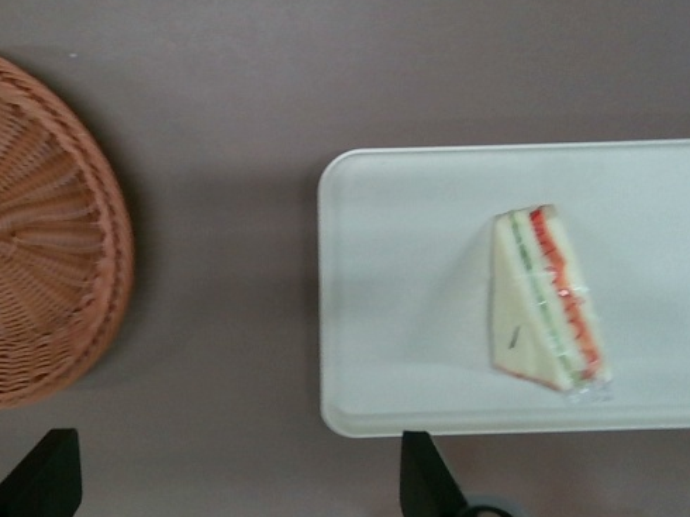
From the viewpoint of this photo, the sandwich is 41.1 cm away.
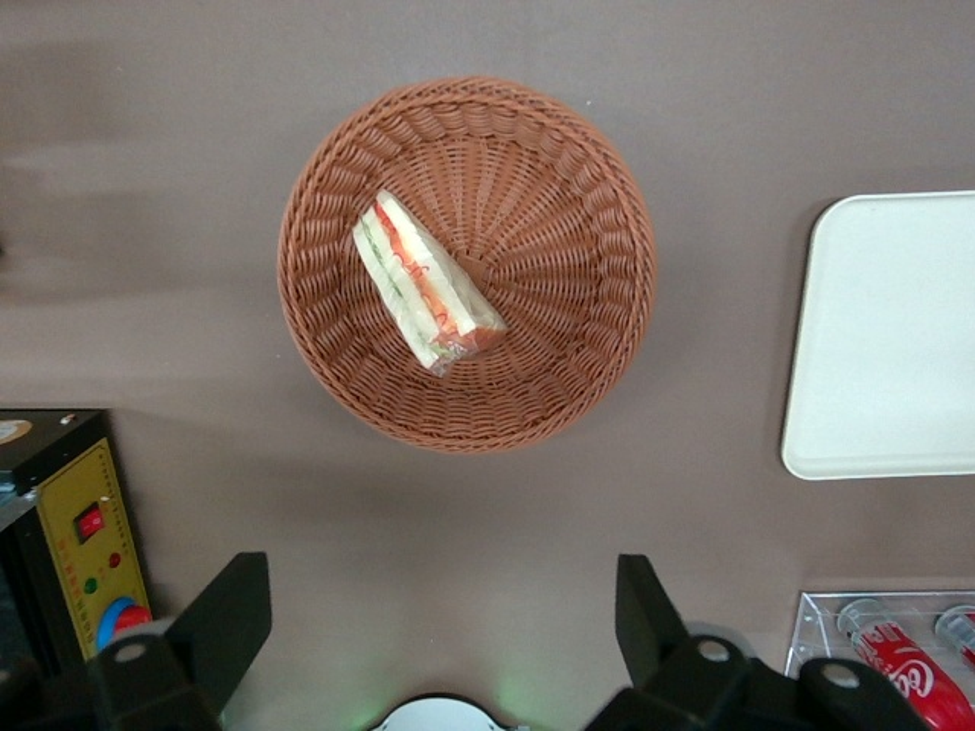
From the viewpoint of this photo, the round reddish-brown basket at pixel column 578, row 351 is 51.3 cm away.
